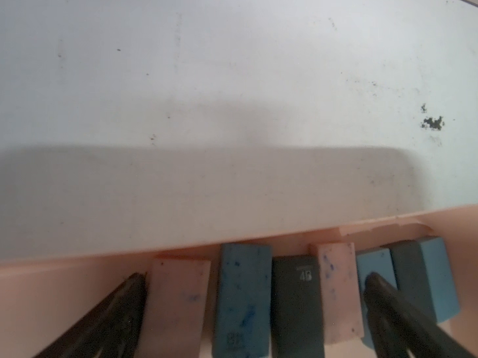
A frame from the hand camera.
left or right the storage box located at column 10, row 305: left
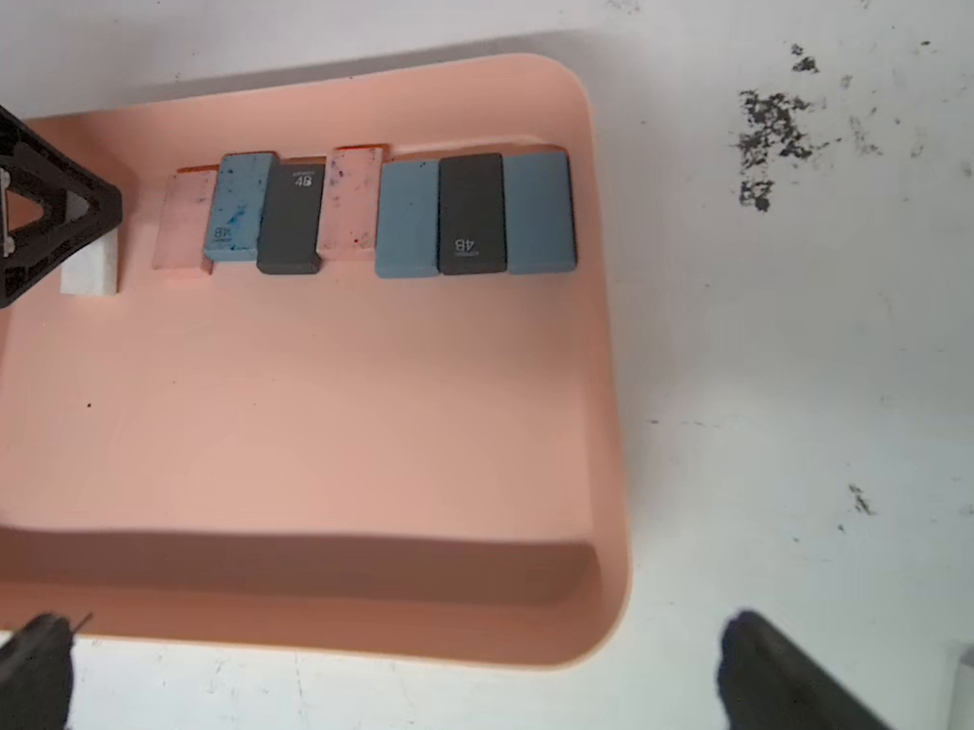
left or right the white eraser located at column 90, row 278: left
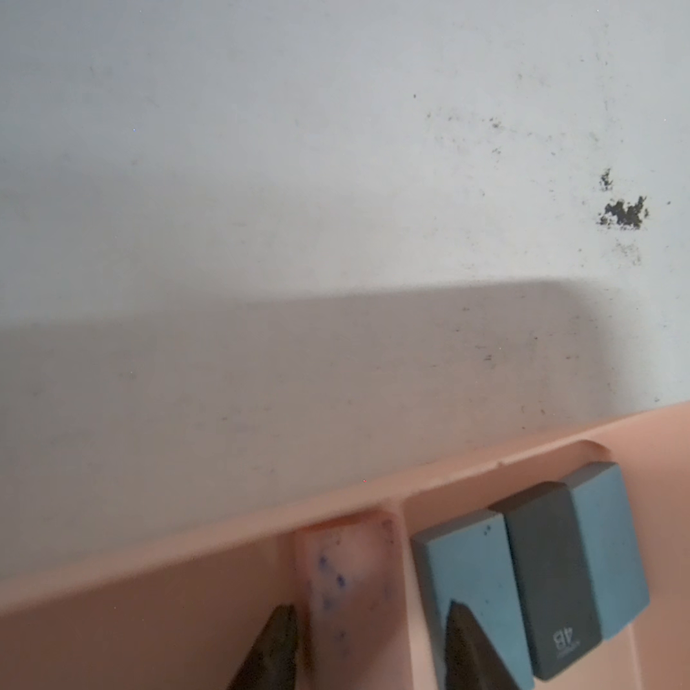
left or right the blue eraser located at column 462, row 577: right
